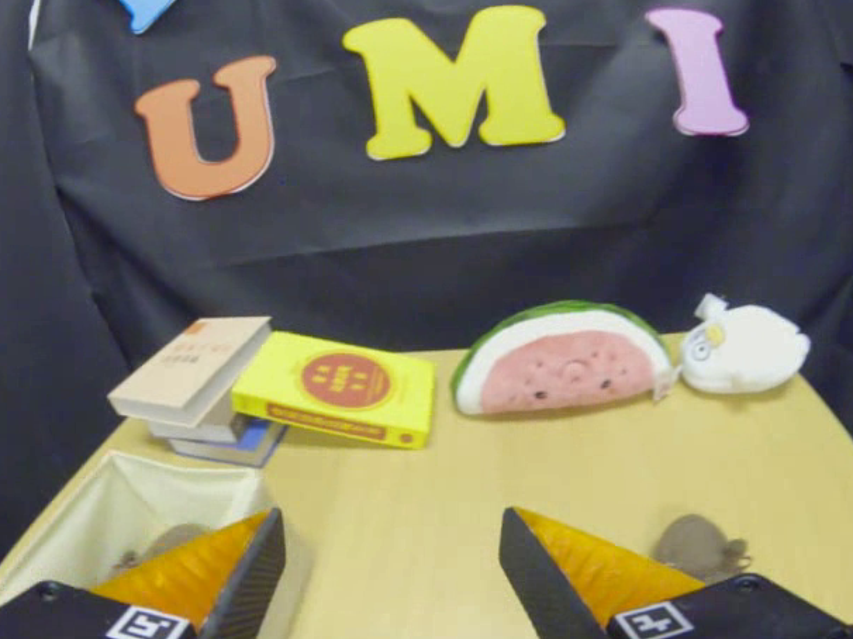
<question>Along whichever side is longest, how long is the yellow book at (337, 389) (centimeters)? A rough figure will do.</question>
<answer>26</answer>
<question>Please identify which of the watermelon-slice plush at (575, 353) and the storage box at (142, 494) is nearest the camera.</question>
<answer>storage box</answer>
